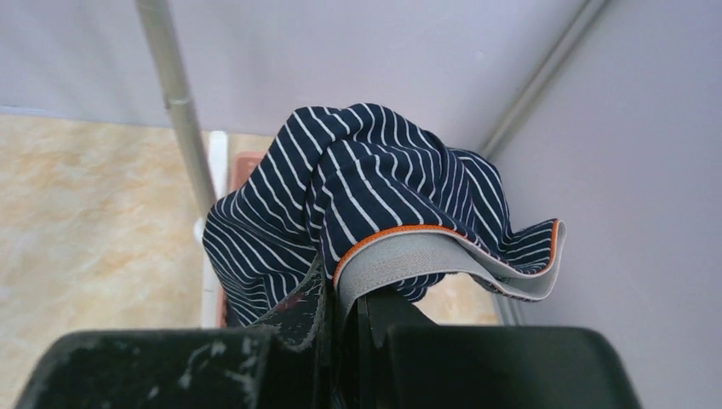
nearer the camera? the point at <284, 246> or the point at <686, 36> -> Pretty sure it's the point at <284, 246>.
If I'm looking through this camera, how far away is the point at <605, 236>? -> 471 mm from the camera.
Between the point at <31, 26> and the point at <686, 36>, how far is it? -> ~781 mm
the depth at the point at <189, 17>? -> Maybe 479 mm.
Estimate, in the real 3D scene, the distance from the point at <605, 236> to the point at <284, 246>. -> Looks like 469 mm.
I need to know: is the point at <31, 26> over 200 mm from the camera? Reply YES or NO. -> YES.
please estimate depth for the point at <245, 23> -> 492 mm, roughly.
